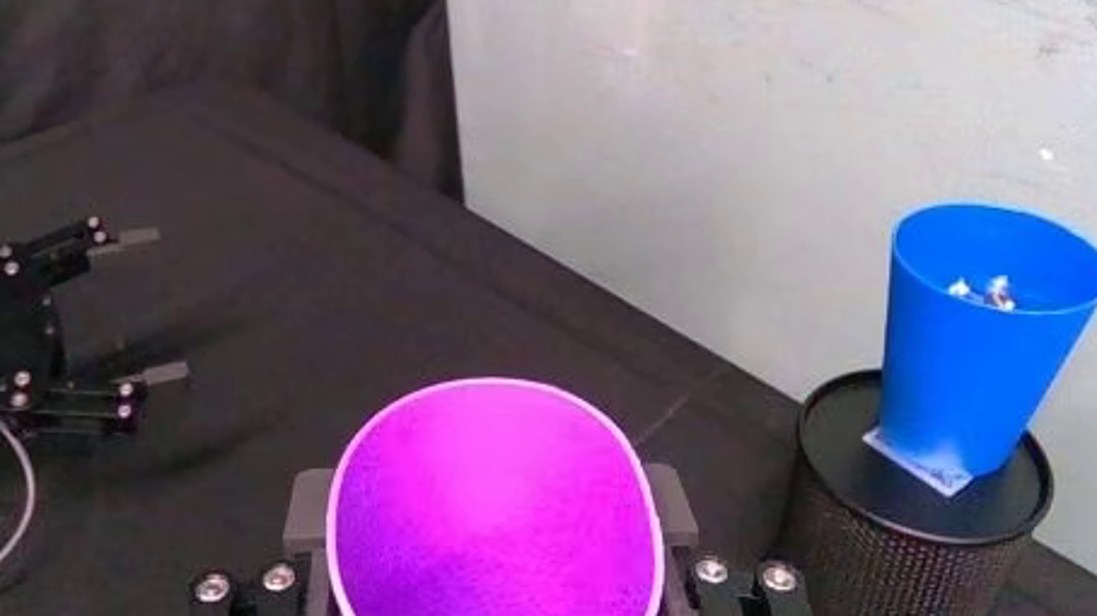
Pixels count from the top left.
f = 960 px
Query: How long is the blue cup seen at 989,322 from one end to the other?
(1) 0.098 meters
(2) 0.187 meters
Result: (1)
